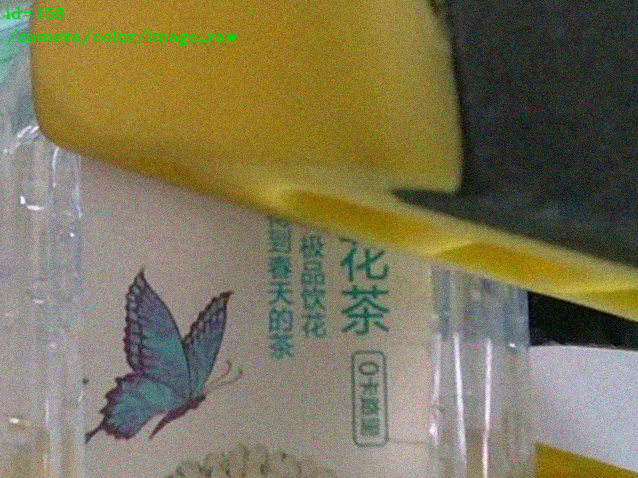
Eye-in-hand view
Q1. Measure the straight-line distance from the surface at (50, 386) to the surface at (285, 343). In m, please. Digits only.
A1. 0.023

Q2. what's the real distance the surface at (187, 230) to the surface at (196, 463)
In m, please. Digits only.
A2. 0.021

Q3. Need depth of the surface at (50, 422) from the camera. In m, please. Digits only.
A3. 0.063

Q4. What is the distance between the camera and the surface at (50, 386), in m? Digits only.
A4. 0.064

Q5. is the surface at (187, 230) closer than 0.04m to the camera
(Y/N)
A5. N

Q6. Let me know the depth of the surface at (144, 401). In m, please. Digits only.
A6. 0.062

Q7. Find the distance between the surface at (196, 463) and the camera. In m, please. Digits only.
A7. 0.061

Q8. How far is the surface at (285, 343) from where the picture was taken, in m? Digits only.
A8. 0.064

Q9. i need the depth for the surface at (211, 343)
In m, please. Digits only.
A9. 0.063

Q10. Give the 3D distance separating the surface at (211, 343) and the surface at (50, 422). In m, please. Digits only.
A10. 0.018

